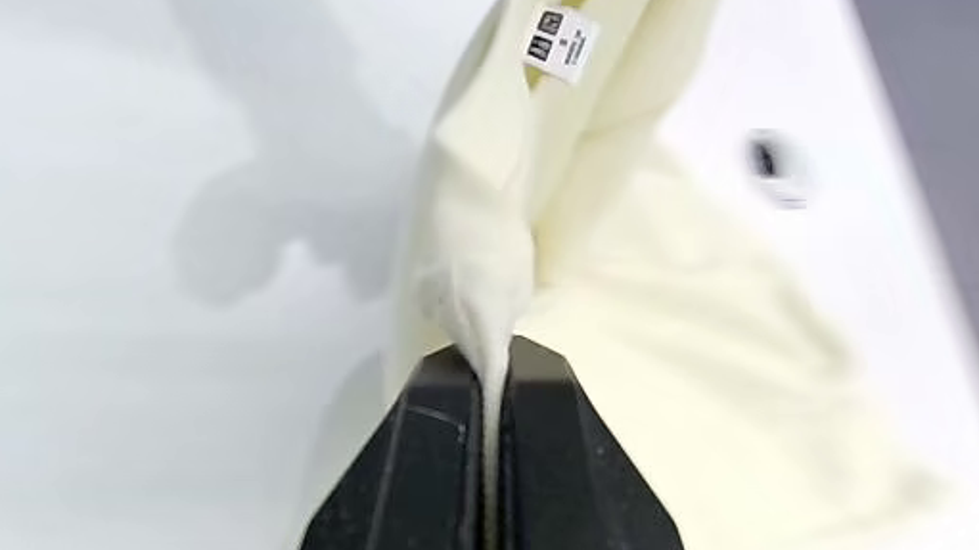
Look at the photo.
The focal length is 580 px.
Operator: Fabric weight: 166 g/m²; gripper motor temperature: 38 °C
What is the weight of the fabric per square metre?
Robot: The fabric weighs 166 g/m².
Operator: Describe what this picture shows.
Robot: A black two-jawed gripper is pinching a piece of pale yellow fabric with a small white tag, above a white surface.
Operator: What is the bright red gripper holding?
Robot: The gripper is black, not red, and it is holding pale yellow fabric.
Operator: Tell me how wide the small label located at 558,41 is. (Unit: millimeters)
Robot: 14 mm.
Operator: What's the depth to the small label located at 558,41 (millimeters)?
Robot: 127 mm.
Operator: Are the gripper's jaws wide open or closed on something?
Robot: Closed on the fabric
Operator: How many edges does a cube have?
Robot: A cube has 12 edges.
